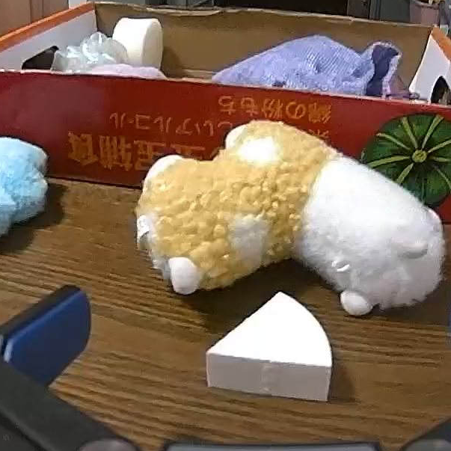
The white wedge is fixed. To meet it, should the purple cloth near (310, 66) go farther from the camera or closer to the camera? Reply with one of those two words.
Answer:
Closer
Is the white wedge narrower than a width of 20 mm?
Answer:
No
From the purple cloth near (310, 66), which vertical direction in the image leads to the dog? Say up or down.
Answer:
Down
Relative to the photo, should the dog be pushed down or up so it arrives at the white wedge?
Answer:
Down
